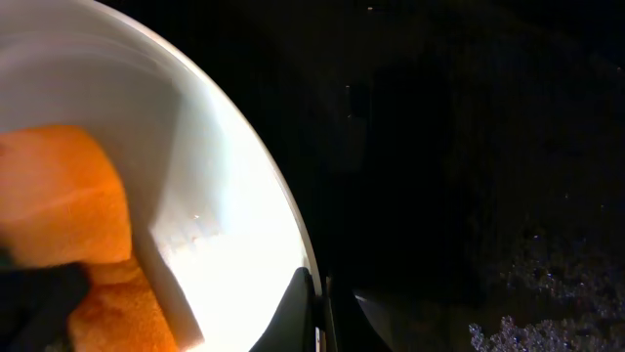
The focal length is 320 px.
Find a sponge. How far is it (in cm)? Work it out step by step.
Location: (63, 206)
Opposite edges: (58, 125), (66, 262)
Apparent size = √((66 - 58)² + (262 - 125)²) = 137 px
True size ≈ 4.9 cm
Distance = focal length · true size / apparent size = 320 · 4.9 / 137 = 11.4 cm
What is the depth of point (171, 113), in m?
0.103
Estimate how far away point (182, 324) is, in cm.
11.7
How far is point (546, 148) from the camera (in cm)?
8.3
